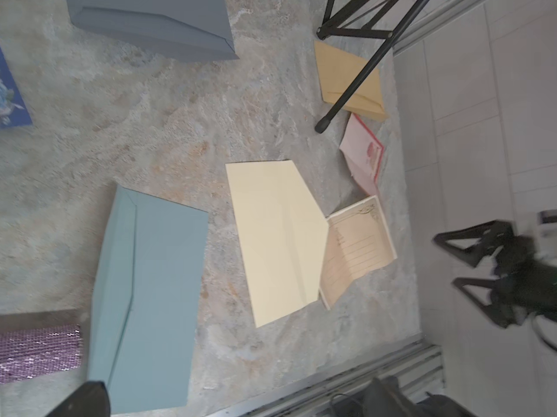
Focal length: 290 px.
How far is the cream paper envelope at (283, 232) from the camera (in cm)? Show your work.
True size ≈ 21.8 cm
Edges: (270, 162), (297, 309)
Apparent size = sqrt((297 - 270)^2 + (309 - 162)^2) = 149 px
Depth = focal length * true size / apparent size = 290 * 21.8 / 149 = 42.4 cm
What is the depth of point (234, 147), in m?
0.412
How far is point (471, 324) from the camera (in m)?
0.643
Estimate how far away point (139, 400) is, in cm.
30.6
